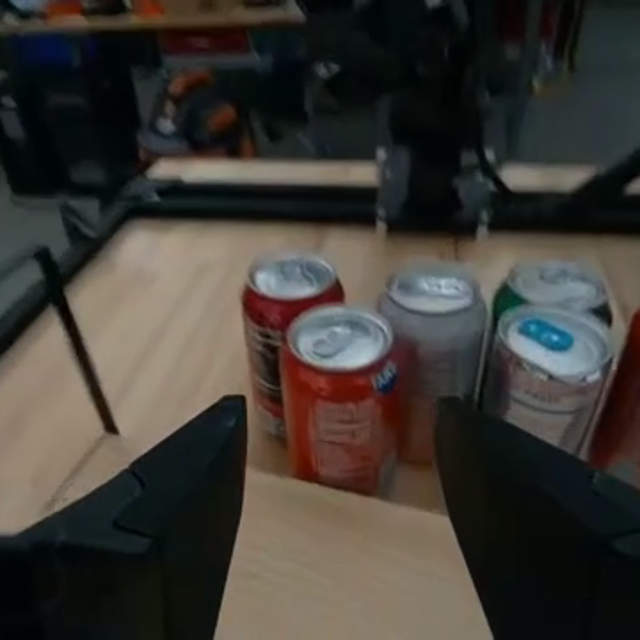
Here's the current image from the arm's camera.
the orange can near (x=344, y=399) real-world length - 10.2 centimeters
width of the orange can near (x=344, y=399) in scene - 6.2 centimeters
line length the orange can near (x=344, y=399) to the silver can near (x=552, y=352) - 10.0 centimeters
